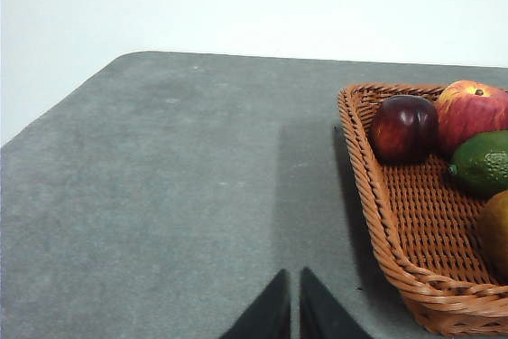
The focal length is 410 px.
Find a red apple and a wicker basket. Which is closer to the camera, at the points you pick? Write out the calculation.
Red apple: at (470, 107), depth: about 36.7 cm
Wicker basket: at (420, 218), depth: about 32.6 cm
Comparison: 32.6 < 36.7
Answer: wicker basket
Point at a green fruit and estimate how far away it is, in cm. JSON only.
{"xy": [496, 161], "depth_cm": 32.5}
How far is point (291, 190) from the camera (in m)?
0.37
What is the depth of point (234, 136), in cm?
45.0
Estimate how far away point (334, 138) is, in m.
0.46
